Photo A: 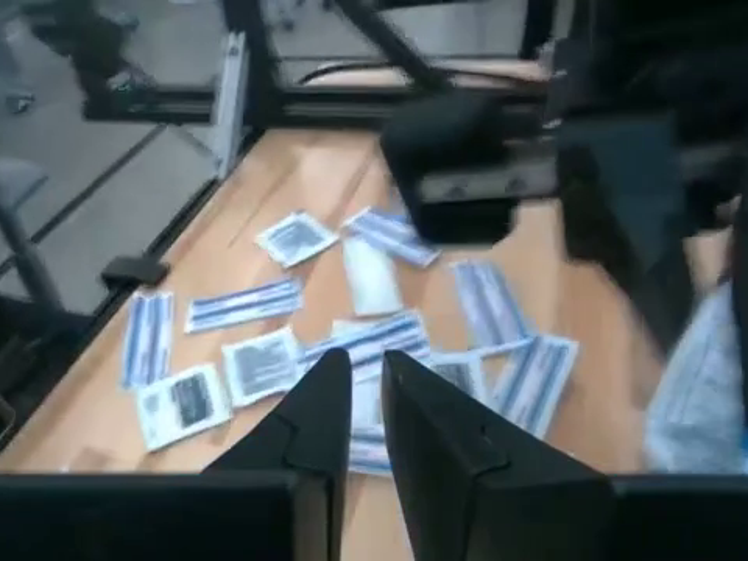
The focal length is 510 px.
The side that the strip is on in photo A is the right.
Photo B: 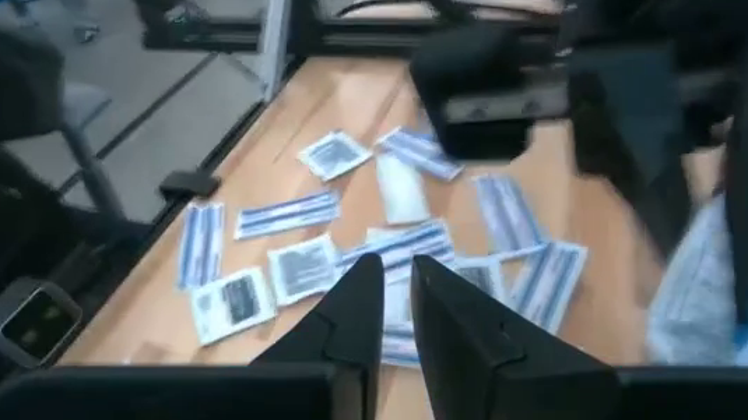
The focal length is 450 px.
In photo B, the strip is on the right.
